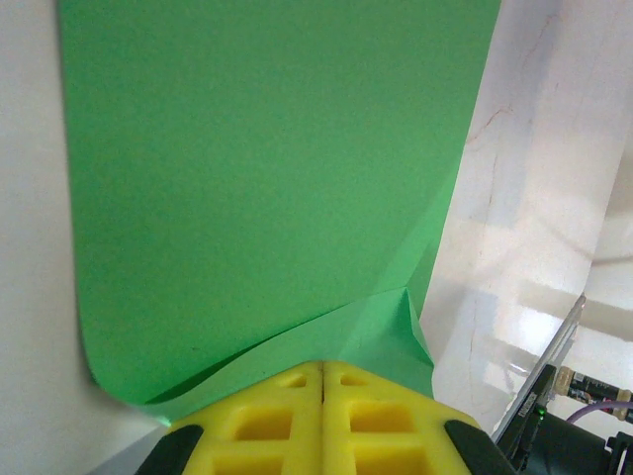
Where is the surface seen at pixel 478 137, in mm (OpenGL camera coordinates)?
(55, 34, -131)

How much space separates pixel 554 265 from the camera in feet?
1.015

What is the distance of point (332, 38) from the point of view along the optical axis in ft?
0.237

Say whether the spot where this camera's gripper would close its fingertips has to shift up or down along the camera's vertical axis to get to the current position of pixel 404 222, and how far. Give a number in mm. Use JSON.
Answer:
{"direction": "up", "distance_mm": 39}

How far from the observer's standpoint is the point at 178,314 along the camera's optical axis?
6.3 centimetres

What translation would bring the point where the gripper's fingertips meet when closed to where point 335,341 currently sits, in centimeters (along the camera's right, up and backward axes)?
(0.3, 0.9, -0.3)

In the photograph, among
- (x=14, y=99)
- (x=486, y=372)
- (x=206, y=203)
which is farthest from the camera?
(x=486, y=372)

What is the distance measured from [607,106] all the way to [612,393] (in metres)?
0.388

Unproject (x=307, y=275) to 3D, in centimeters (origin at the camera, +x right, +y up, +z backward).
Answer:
(-0.2, -0.8, -8.4)

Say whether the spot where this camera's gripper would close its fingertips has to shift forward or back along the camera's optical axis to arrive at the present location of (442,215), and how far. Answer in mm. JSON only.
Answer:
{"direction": "forward", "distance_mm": 29}

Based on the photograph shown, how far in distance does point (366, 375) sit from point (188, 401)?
3.5 centimetres

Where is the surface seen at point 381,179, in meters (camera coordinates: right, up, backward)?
(0.016, 0.014, -0.094)

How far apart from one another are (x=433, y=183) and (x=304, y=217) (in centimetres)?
5.3

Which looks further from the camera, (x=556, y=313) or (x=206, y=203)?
(x=556, y=313)

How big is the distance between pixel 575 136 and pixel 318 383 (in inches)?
10.07

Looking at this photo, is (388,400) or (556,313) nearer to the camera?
(388,400)

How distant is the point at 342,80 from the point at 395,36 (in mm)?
20

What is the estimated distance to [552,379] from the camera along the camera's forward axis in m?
0.439

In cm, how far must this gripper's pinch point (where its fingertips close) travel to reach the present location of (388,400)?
2.6

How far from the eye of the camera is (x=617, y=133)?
39.4 centimetres

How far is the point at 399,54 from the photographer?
0.290 feet

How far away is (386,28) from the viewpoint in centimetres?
8.2

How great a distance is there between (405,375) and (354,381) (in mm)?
55

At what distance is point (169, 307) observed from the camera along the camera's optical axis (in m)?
0.061

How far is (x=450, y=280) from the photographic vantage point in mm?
145

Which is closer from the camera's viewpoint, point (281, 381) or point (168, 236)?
point (168, 236)

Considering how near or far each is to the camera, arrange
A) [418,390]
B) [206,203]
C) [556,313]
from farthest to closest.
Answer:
[556,313] > [418,390] > [206,203]
